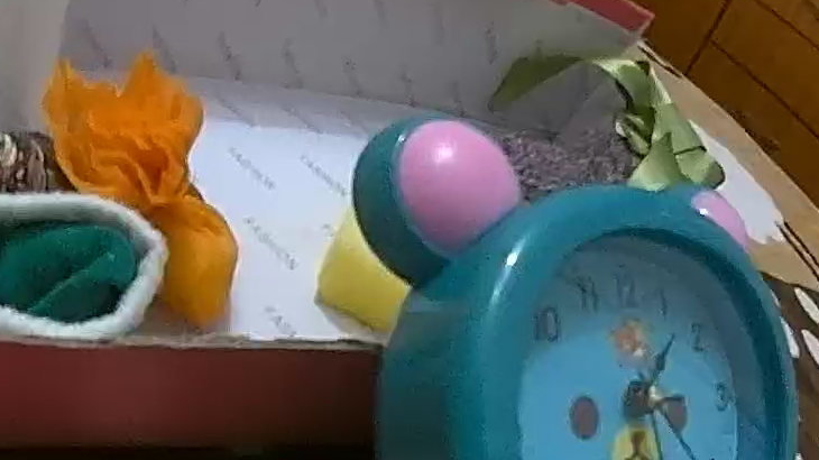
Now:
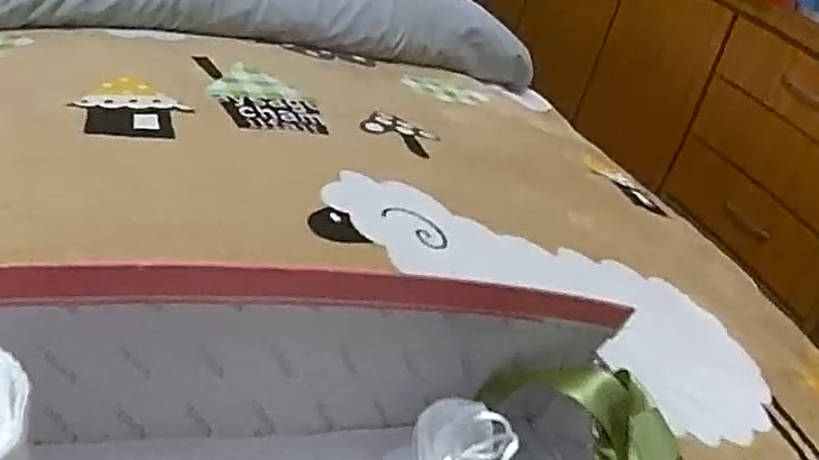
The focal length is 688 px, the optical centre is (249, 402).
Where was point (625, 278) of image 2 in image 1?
hidden
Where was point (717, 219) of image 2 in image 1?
hidden
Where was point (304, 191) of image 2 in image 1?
out of view
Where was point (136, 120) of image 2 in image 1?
out of view
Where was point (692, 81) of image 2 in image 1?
out of view
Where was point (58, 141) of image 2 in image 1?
out of view
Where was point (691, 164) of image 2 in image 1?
[709, 71]
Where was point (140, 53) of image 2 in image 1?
out of view
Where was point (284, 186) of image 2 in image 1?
out of view
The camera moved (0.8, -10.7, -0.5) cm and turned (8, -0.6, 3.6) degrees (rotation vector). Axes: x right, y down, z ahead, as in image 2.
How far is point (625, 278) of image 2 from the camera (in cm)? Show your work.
In image 1: hidden, so can't triangulate
Depth by eye ≈ 50.4 cm
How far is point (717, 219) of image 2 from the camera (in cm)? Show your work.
In image 1: hidden, so can't triangulate
Depth by eye ≈ 125.3 cm
